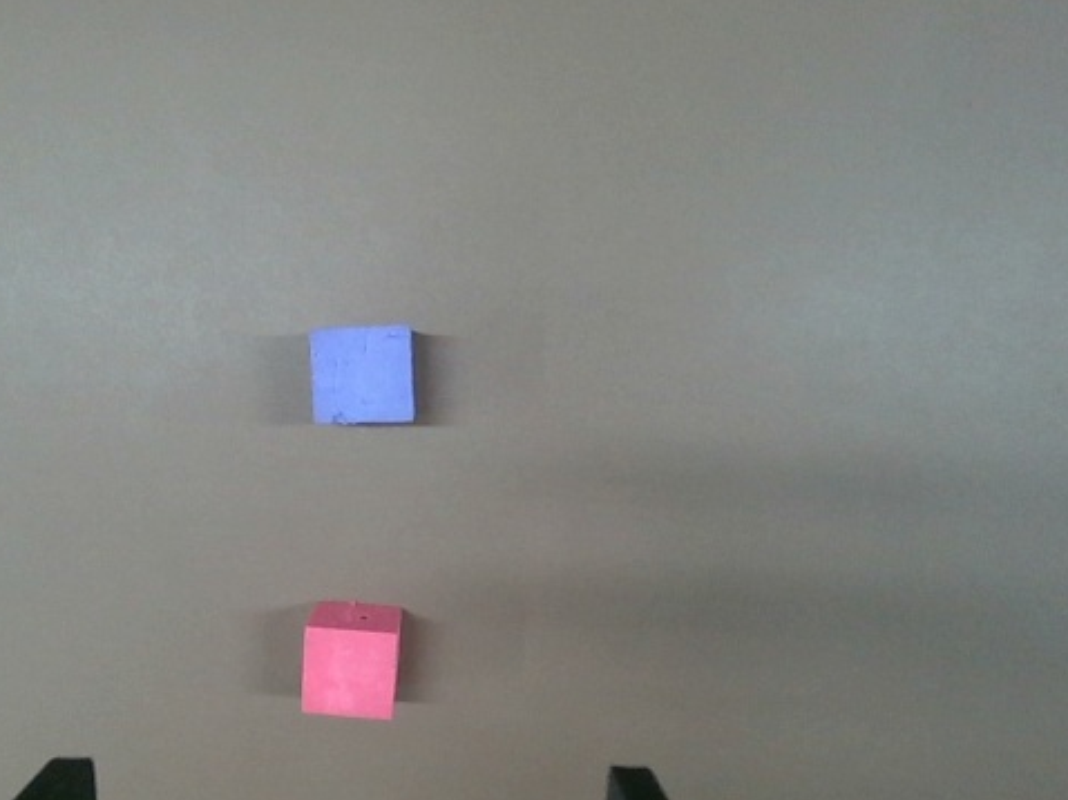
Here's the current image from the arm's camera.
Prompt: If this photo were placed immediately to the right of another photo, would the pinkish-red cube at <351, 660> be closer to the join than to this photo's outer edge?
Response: yes

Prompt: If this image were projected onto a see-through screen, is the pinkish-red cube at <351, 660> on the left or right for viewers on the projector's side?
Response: left

